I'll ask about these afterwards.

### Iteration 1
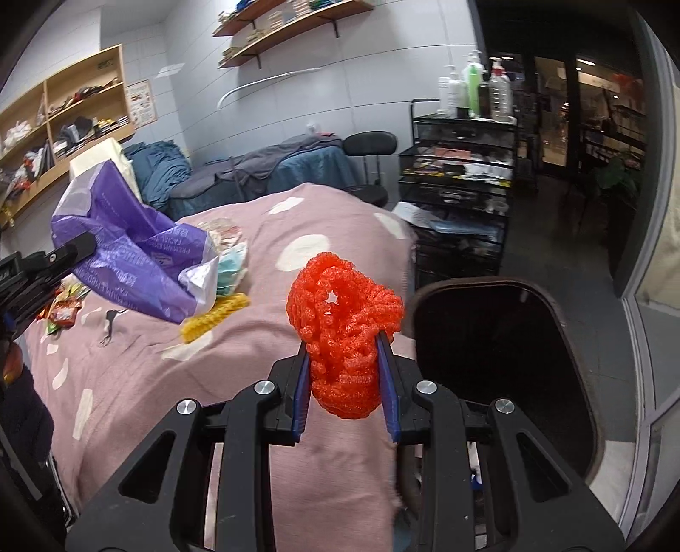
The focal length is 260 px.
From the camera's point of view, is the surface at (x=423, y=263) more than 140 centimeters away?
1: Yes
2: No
2
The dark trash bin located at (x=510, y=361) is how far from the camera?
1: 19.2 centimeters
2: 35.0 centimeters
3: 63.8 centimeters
2

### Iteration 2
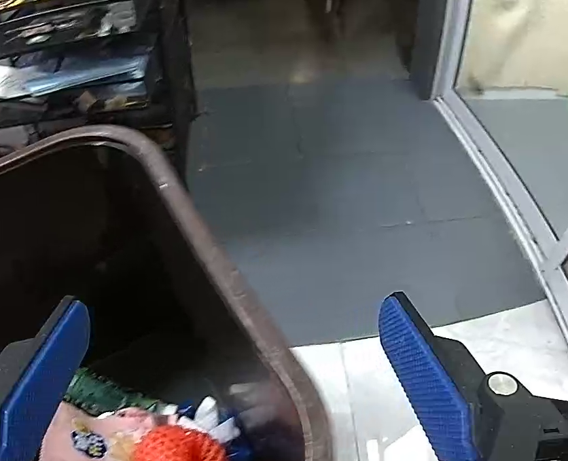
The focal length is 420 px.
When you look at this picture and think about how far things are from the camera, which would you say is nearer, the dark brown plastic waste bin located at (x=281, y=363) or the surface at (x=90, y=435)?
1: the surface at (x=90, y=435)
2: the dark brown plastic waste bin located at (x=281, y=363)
2

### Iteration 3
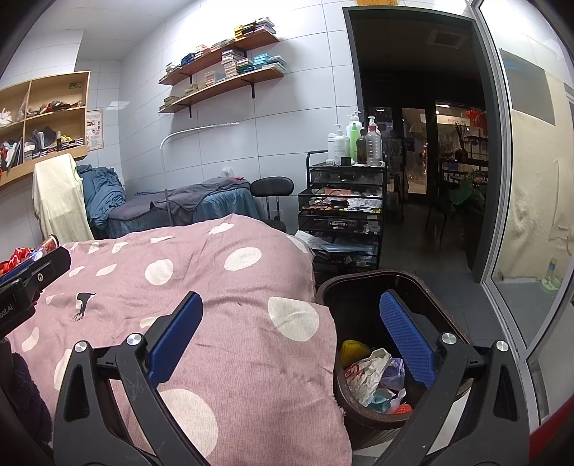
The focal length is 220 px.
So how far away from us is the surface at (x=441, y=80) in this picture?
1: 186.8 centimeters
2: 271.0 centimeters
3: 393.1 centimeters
2
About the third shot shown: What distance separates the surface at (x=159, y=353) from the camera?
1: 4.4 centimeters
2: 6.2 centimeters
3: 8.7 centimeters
2
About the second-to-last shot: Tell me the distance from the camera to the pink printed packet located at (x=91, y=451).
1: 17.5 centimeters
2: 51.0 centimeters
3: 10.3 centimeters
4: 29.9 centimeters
4
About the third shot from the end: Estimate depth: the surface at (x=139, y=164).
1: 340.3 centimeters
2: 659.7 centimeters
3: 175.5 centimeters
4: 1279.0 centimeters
3
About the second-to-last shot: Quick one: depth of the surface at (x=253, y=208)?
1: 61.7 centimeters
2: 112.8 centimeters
2
